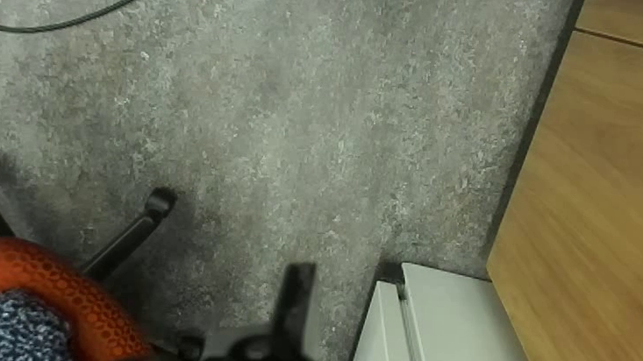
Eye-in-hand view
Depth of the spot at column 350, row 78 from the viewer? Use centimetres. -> ~122.0 centimetres
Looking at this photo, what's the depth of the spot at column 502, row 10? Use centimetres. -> ~116.0 centimetres
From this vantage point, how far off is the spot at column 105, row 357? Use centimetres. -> ~88.7 centimetres
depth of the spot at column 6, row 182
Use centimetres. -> ~133.6 centimetres
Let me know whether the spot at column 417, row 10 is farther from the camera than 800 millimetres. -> yep
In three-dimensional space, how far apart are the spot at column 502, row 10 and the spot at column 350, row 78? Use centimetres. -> ~30.2 centimetres
